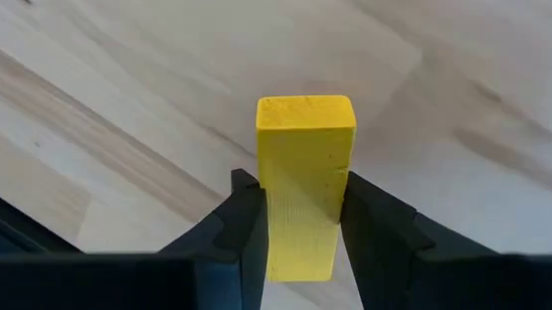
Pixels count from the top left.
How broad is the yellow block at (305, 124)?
0.9 in
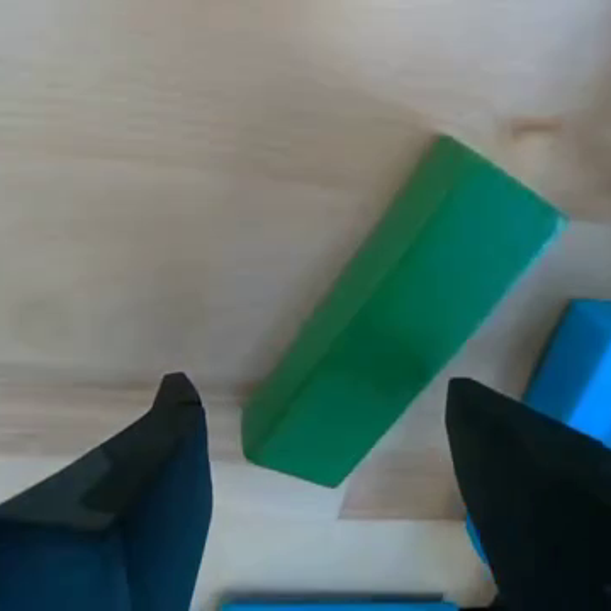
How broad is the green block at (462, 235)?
1.1 in
